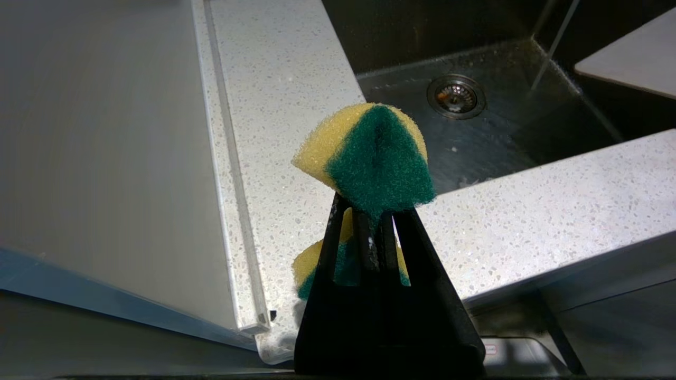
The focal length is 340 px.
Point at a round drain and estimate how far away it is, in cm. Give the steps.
Pixel: (456, 98)
Opposite edges: (427, 96), (484, 96)
Size in the image = 484 - 427 = 57 px
Actual size: about 11.7 cm
Depth = focal length * actual size / size in the image = 340 * 11.7 / 57 = 69.8 cm
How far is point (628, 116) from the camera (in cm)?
61.3
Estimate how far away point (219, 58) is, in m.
0.445
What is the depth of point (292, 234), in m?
0.321
